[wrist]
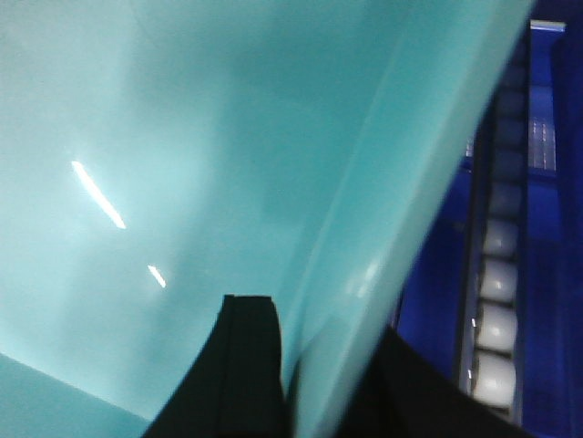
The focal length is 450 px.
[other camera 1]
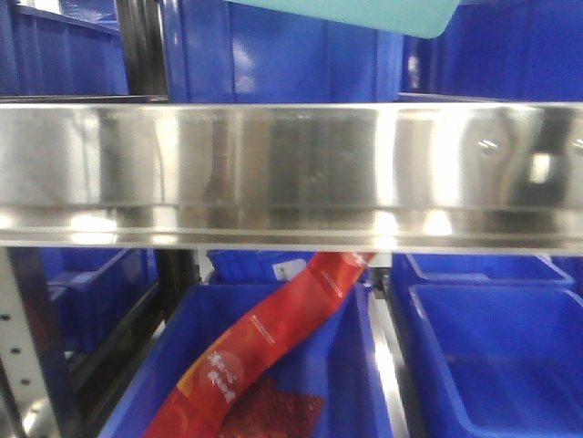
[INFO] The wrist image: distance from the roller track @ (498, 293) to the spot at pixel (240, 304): 26 centimeters
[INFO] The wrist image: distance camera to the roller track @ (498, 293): 31 centimeters
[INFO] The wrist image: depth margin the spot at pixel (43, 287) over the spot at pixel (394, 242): 10 centimeters
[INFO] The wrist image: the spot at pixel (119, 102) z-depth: 18 centimeters
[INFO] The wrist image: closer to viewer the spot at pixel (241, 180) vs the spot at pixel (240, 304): the spot at pixel (240, 304)
